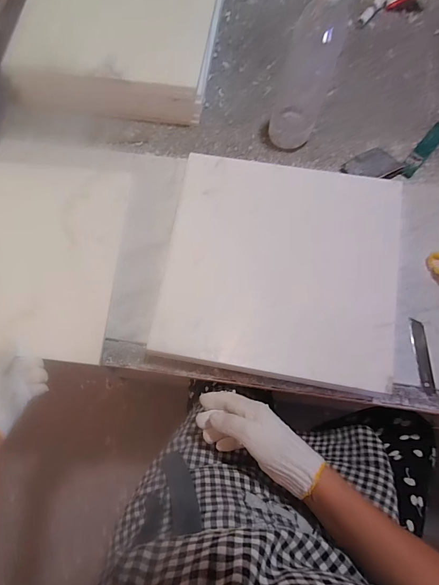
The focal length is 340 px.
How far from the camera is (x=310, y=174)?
521mm

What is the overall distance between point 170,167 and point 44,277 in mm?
247

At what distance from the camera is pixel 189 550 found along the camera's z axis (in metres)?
0.224

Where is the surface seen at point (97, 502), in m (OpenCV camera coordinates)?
(-0.416, 0.717, 1.017)

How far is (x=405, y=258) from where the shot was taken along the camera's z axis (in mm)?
526

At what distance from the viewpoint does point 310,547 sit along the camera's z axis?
10.50 inches

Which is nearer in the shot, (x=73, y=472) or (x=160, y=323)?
(x=160, y=323)

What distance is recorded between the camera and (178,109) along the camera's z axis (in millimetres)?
595

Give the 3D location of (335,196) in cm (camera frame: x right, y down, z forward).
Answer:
(14.9, -12.0, 52.0)

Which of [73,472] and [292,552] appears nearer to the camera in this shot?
[292,552]

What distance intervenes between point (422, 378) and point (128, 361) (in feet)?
1.276

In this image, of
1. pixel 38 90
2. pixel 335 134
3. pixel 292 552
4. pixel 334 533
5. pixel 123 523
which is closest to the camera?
pixel 292 552

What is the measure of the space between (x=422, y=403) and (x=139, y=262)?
425mm

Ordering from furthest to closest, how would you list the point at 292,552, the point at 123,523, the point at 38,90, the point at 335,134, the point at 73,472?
1. the point at 73,472
2. the point at 335,134
3. the point at 38,90
4. the point at 123,523
5. the point at 292,552

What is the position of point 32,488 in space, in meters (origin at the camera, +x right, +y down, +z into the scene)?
(-0.642, 0.673, 0.999)

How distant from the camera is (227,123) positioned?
62.7 cm

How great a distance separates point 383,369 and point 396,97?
1.532 ft

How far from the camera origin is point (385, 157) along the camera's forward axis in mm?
594

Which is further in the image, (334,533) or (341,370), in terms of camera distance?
(341,370)

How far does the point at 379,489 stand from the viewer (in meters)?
0.454

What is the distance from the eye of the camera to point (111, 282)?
47.8 cm

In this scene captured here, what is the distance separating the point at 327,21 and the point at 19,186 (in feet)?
1.459

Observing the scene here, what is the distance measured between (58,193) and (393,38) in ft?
2.089
